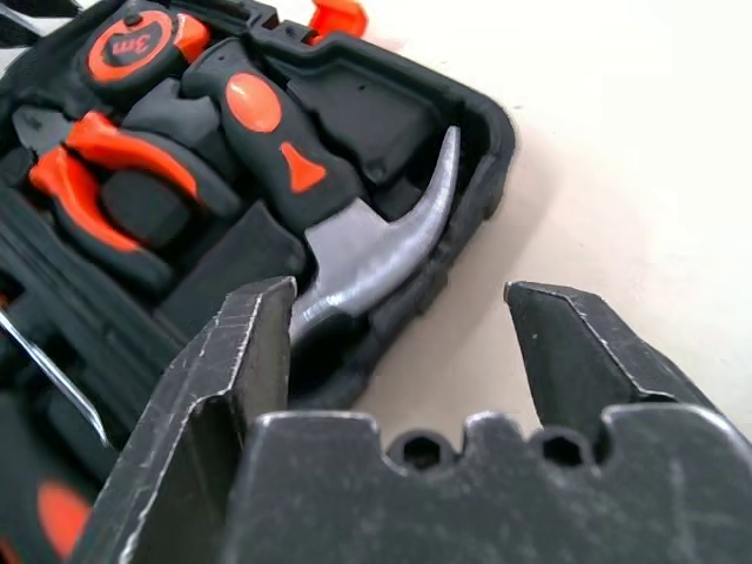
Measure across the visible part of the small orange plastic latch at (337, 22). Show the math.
Real span ≈ 2.6 cm
Endpoints: (310, 22), (367, 22)
Span in the image = 367 - 310 = 57 px
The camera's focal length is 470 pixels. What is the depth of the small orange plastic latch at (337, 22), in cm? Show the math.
Distance from the camera = focal length * real span / span in the image = 470 * 2.6 / 57 = 21.4 cm
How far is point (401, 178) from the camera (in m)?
0.169
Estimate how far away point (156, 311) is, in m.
0.159
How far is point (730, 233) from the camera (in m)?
0.152
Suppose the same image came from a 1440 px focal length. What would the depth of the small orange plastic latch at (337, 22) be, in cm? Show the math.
Distance from the camera = focal length * real span / span in the image = 1440 * 2.6 / 57 = 65.7 cm
